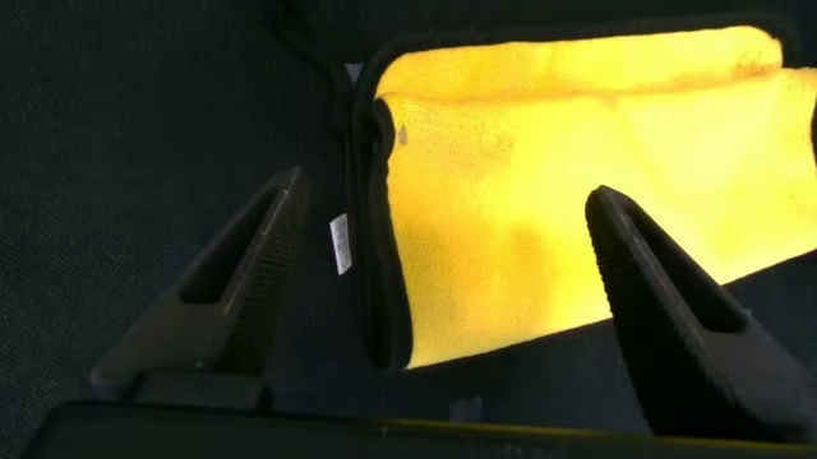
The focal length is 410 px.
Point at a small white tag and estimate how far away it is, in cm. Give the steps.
Pixel: (338, 227)
Opposite edges: (338, 216), (344, 272)
Span in the image = sqrt((344 - 338)^2 + (272 - 216)^2) = 56 px
Physical span ≈ 2.5 cm
Depth = focal length * physical span / span in the image = 410 * 2.5 / 56 = 18.3 cm
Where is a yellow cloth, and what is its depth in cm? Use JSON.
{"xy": [506, 152], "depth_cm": 18.8}
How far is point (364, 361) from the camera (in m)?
0.189
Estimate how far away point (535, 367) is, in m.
0.221
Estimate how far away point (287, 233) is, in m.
0.105
